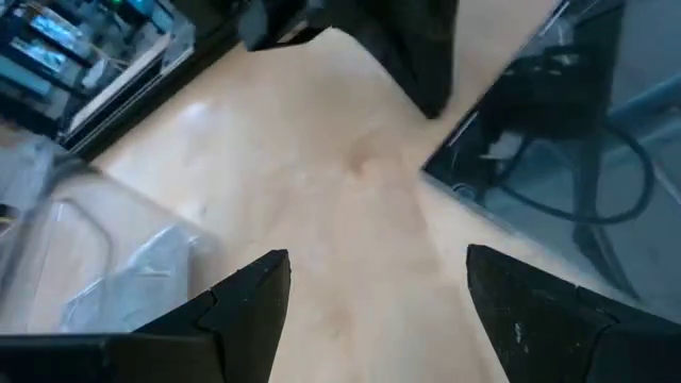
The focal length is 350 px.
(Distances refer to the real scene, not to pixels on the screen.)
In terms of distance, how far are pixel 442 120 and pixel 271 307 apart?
12.2 centimetres

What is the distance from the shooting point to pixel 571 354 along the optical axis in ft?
0.208

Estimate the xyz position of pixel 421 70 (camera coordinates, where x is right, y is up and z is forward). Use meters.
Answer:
(0.037, 0.059, 0.162)

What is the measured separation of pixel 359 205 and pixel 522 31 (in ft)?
0.376

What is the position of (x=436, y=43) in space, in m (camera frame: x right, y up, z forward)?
(0.043, 0.070, 0.158)

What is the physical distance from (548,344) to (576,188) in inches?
2.89

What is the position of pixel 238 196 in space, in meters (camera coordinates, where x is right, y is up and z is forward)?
(-0.070, 0.000, 0.229)

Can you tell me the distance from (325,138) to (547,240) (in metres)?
0.131

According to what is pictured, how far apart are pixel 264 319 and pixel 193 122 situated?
11.42 inches

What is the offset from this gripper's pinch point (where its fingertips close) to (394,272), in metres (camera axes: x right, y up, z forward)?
(0.011, -0.013, 0.036)

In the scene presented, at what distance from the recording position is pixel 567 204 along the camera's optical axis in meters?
0.120

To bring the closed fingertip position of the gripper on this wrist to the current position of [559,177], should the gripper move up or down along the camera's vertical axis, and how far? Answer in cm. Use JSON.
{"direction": "up", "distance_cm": 2.6}

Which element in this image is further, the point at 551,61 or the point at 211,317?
the point at 551,61

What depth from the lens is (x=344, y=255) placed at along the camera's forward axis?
6.43 inches

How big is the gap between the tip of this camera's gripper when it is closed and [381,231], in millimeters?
49

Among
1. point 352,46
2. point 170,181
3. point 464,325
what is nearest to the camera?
point 464,325

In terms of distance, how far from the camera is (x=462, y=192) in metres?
0.144

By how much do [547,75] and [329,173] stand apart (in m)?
0.113

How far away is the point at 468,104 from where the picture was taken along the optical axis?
16.2cm

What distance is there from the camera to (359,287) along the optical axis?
15.1 centimetres

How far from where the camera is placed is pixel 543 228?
0.398 ft

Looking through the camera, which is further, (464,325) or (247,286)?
(464,325)

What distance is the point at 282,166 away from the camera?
0.719ft

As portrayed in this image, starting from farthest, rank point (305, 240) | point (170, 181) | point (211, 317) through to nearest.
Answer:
point (170, 181), point (305, 240), point (211, 317)

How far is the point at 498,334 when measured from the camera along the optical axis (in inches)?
3.45

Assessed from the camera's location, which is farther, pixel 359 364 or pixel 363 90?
pixel 363 90

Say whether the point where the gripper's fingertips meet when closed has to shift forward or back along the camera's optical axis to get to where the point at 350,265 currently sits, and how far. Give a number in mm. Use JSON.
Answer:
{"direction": "forward", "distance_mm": 49}
